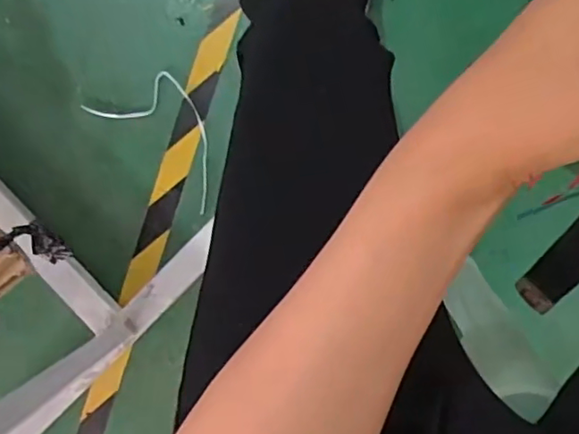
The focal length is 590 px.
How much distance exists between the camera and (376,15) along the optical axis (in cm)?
82.9

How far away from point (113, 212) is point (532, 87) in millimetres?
764

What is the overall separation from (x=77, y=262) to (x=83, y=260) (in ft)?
0.039

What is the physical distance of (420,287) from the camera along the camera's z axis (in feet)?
0.713

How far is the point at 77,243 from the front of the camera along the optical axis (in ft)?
2.853

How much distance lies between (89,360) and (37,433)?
24.5 cm

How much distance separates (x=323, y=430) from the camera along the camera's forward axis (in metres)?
0.224

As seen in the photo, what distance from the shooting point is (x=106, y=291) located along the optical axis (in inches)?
34.68

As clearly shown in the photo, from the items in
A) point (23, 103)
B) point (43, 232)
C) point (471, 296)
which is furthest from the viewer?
point (23, 103)

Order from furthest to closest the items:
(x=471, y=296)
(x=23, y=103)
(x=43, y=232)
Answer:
(x=23, y=103), (x=471, y=296), (x=43, y=232)

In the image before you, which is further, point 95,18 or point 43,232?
point 95,18

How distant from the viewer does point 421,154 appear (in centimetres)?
21.4

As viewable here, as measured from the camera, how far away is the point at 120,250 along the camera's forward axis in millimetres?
875

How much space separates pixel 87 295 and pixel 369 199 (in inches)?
28.68

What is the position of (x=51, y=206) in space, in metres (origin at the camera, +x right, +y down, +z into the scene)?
(-0.350, -0.015, 0.861)

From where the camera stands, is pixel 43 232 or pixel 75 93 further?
pixel 75 93

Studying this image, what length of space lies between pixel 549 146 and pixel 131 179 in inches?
29.66

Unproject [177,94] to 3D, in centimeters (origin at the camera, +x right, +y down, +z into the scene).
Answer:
(-16.5, -18.1, 86.3)

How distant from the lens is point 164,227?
2.854 feet

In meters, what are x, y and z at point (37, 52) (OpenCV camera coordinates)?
(-0.362, -0.237, 0.843)

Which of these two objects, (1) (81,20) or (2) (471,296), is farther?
(1) (81,20)

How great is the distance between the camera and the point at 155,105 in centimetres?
86.7

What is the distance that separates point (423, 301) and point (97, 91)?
75.3cm
